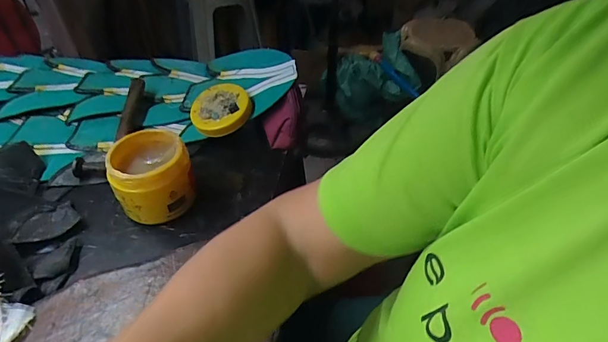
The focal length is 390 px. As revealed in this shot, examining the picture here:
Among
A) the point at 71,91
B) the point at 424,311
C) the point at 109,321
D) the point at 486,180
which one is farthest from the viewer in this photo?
the point at 71,91

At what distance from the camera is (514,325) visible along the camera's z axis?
0.615ft

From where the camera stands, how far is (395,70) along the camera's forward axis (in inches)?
53.59

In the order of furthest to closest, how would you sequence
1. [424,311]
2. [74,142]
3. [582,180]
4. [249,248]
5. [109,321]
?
[74,142]
[109,321]
[249,248]
[424,311]
[582,180]

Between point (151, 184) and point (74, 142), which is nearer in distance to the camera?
point (151, 184)

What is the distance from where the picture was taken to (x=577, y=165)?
172 millimetres

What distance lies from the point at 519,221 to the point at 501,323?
0.167 feet

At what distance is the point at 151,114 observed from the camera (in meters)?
0.634

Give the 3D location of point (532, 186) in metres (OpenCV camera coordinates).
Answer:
(0.110, 0.008, 0.187)

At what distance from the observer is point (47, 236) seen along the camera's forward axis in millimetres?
465

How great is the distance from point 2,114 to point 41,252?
1.056 feet

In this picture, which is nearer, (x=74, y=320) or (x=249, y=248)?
(x=249, y=248)

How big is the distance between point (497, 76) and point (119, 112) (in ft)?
1.942

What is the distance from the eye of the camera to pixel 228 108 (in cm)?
58.5

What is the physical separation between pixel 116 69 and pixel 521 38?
0.757 meters

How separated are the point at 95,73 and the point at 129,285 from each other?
1.645 feet

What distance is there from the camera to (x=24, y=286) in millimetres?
412

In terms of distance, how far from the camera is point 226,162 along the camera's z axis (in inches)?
22.30

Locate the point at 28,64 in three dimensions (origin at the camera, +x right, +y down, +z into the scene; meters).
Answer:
(-0.551, -0.213, 0.779)

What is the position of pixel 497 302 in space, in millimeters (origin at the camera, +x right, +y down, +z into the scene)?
(96, 65, 193)

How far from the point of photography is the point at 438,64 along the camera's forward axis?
135.2 cm

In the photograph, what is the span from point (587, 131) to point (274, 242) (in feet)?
0.656

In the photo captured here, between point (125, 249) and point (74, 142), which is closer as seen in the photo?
point (125, 249)
